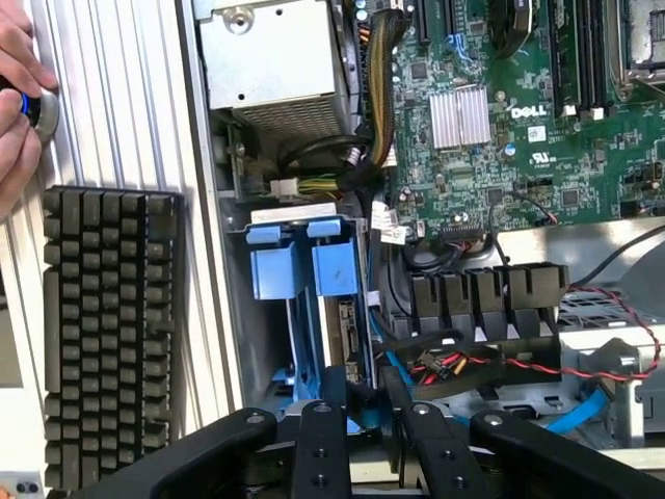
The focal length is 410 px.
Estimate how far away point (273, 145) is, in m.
0.278
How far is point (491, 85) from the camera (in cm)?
32.5
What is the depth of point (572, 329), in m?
0.265
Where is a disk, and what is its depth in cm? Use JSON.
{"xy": [346, 333], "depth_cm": 22.0}
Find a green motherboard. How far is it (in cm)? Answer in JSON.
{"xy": [499, 135], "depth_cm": 32.8}
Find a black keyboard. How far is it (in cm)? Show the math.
Pixel: (104, 333)
Edges: (45, 338), (174, 338)
Apparent size = 174 - 45 = 129 px
True size: about 12.1 cm
Depth = focal length * true size / apparent size = 410 * 12.1 / 129 = 38.5 cm
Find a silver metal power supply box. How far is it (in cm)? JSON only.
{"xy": [270, 52], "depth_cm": 19.6}
